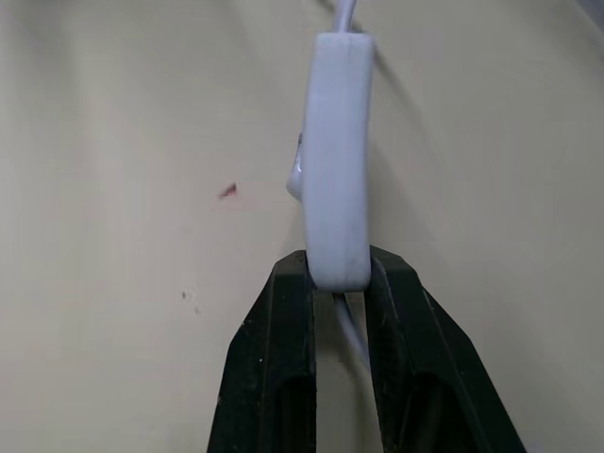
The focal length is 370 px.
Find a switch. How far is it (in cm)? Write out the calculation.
Location: (337, 160)
Opposite edges: (327, 290), (332, 31)
Apparent size = sqrt((332 - 327)^2 + (290 - 31)^2) = 259 px
True size ≈ 5.8 cm
Distance = focal length * true size / apparent size = 370 * 5.8 / 259 = 8.3 cm
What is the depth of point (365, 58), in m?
0.08
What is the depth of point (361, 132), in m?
0.08
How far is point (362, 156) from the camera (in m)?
0.08
